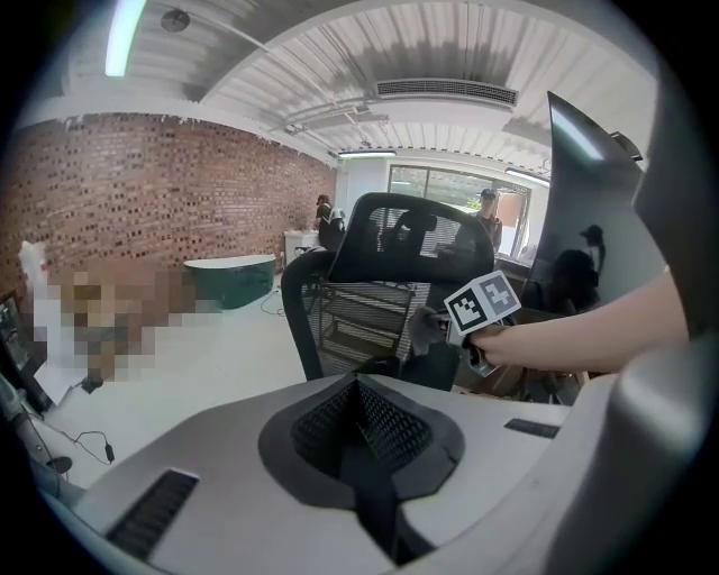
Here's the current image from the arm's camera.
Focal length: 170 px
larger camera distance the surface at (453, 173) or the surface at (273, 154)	The surface at (453, 173).
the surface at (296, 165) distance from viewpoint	2.7 m.
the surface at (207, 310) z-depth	1.7 m.
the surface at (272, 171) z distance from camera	2.3 m.
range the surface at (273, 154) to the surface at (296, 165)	0.6 m.
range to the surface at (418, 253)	0.3 m.
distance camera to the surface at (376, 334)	0.4 m.
